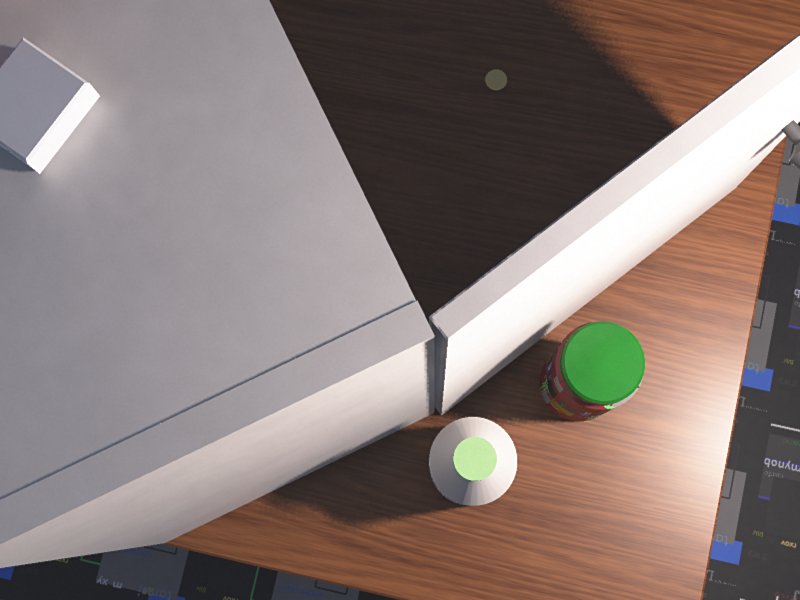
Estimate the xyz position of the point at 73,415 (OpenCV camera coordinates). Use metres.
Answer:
(-0.144, 0.051, 0.533)

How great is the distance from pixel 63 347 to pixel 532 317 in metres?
0.31

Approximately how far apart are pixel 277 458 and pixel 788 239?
1.12m

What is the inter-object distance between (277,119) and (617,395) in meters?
0.38

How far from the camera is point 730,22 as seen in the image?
104.3 cm

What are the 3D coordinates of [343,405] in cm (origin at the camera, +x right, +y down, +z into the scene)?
(-2.9, 5.5, 62.9)

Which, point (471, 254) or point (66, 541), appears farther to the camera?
point (471, 254)

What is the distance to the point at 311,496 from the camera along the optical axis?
3.235 ft

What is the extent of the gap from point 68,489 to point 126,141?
15.8 centimetres

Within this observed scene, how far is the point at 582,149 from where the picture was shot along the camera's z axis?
40.46 inches

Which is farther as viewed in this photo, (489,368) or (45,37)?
(489,368)

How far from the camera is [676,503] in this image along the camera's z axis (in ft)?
3.21

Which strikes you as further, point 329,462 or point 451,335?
point 329,462

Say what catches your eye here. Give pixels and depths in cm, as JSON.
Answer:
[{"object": "bottle", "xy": [472, 461], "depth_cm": 83.4}, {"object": "jar", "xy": [592, 371], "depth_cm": 84.3}]

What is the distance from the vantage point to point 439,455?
2.855 feet

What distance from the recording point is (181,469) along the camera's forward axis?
1.868 feet

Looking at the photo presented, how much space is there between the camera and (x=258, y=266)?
0.54 meters

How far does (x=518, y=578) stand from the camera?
971 mm
